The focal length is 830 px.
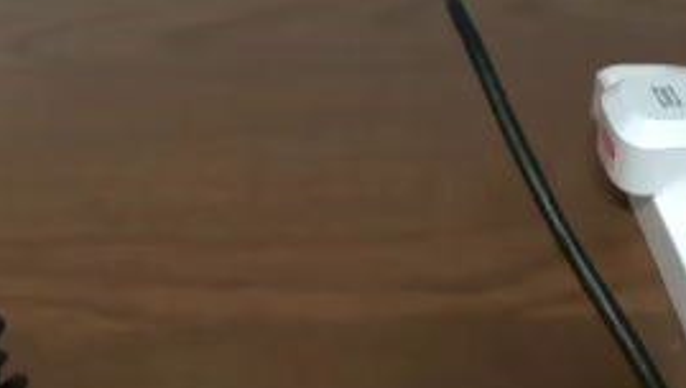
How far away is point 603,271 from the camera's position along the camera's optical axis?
33.3 cm

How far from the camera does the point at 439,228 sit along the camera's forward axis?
0.362 metres

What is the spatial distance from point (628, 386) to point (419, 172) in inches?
5.64

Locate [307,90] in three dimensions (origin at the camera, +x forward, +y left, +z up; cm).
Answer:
(46.3, 1.9, 5.8)

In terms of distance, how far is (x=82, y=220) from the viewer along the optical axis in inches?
15.30

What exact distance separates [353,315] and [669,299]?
4.78 inches

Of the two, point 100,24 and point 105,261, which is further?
point 100,24

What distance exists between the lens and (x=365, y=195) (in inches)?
15.18

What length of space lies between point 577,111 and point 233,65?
20.2 cm

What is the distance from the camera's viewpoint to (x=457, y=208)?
37.1 cm

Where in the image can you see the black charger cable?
(567, 231)

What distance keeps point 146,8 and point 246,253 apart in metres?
0.269

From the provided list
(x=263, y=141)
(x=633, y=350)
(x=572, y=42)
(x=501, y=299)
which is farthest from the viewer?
(x=572, y=42)

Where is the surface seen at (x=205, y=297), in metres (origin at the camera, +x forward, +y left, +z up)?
(0.343, 0.054, -0.040)

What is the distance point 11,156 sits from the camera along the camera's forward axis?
434 millimetres

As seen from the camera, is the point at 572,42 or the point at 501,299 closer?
the point at 501,299

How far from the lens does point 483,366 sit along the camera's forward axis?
30.3 centimetres

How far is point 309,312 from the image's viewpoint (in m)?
0.331

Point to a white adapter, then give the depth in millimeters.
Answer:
(669, 116), 331 millimeters
